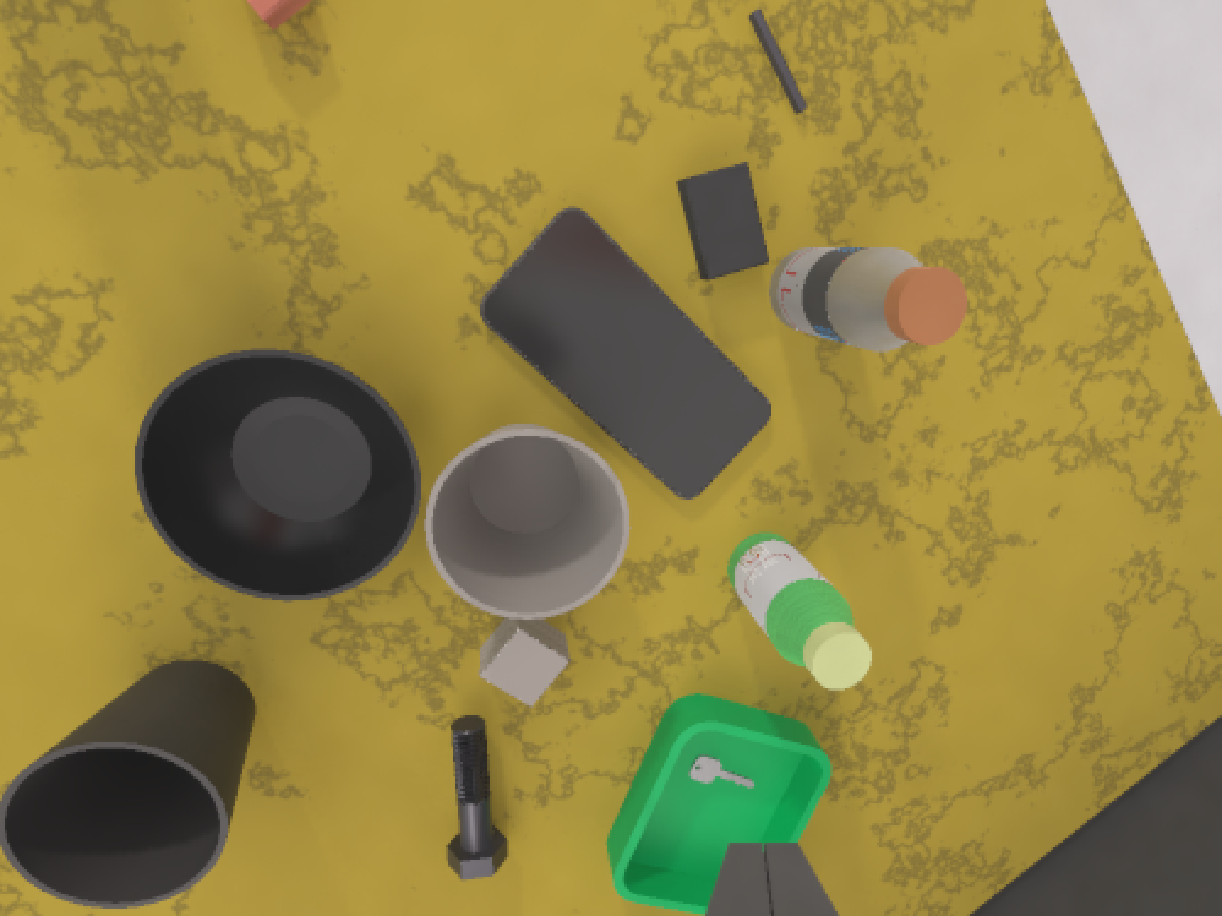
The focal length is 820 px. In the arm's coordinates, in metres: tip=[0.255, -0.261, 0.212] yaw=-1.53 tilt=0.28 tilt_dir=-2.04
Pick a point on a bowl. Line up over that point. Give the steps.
Bowl: at (277, 473)
Going straight down, the gripper lands at: (587, 469)
Gap right in the image ~ -0.153 m
Gap up in the image ~ -0.003 m
Image right, in the arm's axes = (cos(yaw), sin(yaw)) = (cos(-1.53), sin(-1.53)) = (0.041, -0.999)
Image up, in the arm's axes = (-sin(yaw), cos(yaw)) = (0.999, 0.041)
Move = gap right * image right + gap up * image up = -0.153 * (0.041, -0.999) + (-0.003) * (0.999, 0.041) = (-0.009, 0.153) m
Goal = tip + move = (0.255, -0.261) + (-0.009, 0.153) = (0.246, -0.108) m
Length of the move = sqrt((-0.009)**2 + 0.153**2) = 0.153 m
Lined up before moving (within 0.02 m)? 0.153 >= 0.02, so no
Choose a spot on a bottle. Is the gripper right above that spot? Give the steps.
Bottle: at (799, 611)
Going straight down, the gripper lands at: (587, 469)
Gap right in the image ~ 0.096 m
Gap up in the image ~ -0.062 m
Image right, in the arm's axes = (cos(yaw), sin(yaw)) = (cos(-1.53), sin(-1.53)) = (0.041, -0.999)
Image up, in the arm's axes = (-sin(yaw), cos(yaw)) = (0.999, 0.041)
Move = gap right * image right + gap up * image up = 0.096 * (0.041, -0.999) + (-0.062) * (0.999, 0.041) = (-0.058, -0.098) m
Goal = tip + move = (0.255, -0.261) + (-0.058, -0.098) = (0.197, -0.359) m
Length of the move = sqrt((-0.058)**2 + (-0.098)**2) = 0.114 m
Lined up (within 0.02 m)? 0.114 >= 0.02, so no
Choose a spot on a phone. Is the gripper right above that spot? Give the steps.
Phone: at (625, 353)
Going straight down, the gripper lands at: (587, 469)
Gap right in the image ~ 0.024 m
Gap up in the image ~ 0.055 m
Image right, in the arm's axes = (cos(yaw), sin(yaw)) = (cos(-1.53), sin(-1.53)) = (0.041, -0.999)
Image up, in the arm's axes = (-sin(yaw), cos(yaw)) = (0.999, 0.041)
Move = gap right * image right + gap up * image up = 0.024 * (0.041, -0.999) + 0.055 * (0.999, 0.041) = (0.056, -0.022) m
Goal = tip + move = (0.255, -0.261) + (0.056, -0.022) = (0.311, -0.283) m
Length of the move = sqrt(0.056**2 + (-0.022)**2) = 0.060 m
Lined up (within 0.02 m)? 0.060 >= 0.02, so no
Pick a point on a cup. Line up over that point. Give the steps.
Cup: at (527, 522)
Going straight down, the gripper lands at: (587, 469)
Gap right in the image ~ -0.032 m
Gap up in the image ~ -0.037 m
Image right, in the arm's axes = (cos(yaw), sin(yaw)) = (cos(-1.53), sin(-1.53)) = (0.041, -0.999)
Image up, in the arm's axes = (-sin(yaw), cos(yaw)) = (0.999, 0.041)
Move = gap right * image right + gap up * image up = -0.032 * (0.041, -0.999) + (-0.037) * (0.999, 0.041) = (-0.038, 0.030) m
Goal = tip + move = (0.255, -0.261) + (-0.038, 0.030) = (0.217, -0.231) m
Length of the move = sqrt((-0.038)**2 + 0.030**2) = 0.048 m
Lined up before moving (within 0.02 m)? 0.048 >= 0.02, so no
